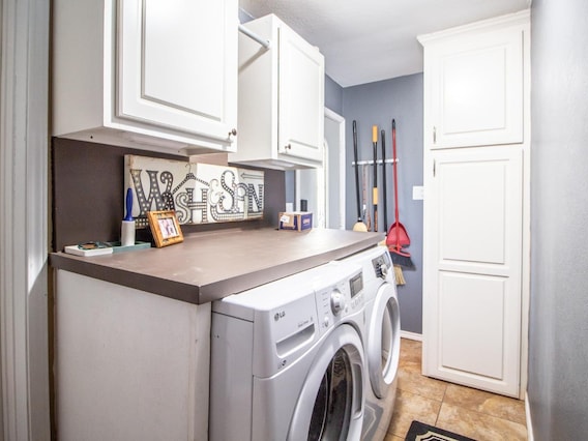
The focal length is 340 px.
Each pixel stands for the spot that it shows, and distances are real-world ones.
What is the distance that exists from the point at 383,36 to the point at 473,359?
7.33 ft

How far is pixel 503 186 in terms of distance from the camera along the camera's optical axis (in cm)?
205

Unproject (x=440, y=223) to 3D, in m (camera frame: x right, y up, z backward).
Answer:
(0.98, -0.02, -2.26)

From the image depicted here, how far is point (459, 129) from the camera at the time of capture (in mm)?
2172

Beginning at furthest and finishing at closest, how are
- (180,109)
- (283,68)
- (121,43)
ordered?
1. (283,68)
2. (180,109)
3. (121,43)

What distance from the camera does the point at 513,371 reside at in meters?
2.05

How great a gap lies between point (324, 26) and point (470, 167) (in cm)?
131

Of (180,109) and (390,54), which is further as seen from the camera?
(390,54)

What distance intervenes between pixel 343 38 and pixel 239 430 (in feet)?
7.92

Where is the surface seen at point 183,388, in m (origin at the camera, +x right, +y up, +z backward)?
(-0.25, -0.38, -0.76)

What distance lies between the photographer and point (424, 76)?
2269mm

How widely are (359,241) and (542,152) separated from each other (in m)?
0.87

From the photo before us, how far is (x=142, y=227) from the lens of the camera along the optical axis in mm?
1402

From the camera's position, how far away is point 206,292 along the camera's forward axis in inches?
29.5

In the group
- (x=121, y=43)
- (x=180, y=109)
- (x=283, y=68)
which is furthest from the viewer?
(x=283, y=68)

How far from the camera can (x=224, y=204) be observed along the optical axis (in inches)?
71.6

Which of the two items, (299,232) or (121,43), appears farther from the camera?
(299,232)

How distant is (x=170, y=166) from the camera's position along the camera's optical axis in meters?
1.52

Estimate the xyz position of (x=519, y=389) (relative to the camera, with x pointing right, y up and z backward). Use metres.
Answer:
(1.36, -1.02, -2.04)

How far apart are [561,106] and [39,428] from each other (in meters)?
1.97

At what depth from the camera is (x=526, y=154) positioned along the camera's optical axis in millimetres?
1989

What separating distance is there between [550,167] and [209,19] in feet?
4.58
